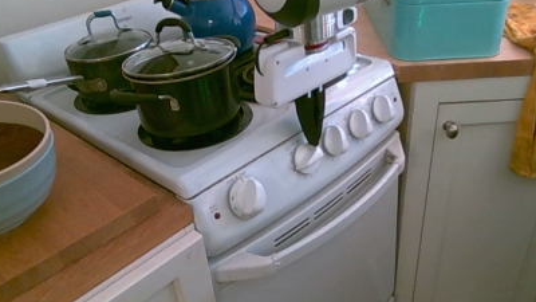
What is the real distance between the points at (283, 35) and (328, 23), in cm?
6.5
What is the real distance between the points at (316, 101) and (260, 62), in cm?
13.6
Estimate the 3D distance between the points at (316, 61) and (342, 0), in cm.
16.3
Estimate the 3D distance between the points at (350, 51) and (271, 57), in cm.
17.2
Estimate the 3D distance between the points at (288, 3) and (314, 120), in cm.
26.5
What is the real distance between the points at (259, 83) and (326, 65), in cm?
12.1
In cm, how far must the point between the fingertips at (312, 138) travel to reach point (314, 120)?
4.1
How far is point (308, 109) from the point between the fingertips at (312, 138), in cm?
6.4
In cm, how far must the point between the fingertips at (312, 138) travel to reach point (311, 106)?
6.5
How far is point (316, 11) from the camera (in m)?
0.599
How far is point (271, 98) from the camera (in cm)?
72.3
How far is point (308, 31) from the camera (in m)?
0.717
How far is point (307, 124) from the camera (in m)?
0.822
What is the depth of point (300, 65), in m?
0.749
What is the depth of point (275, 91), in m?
0.722
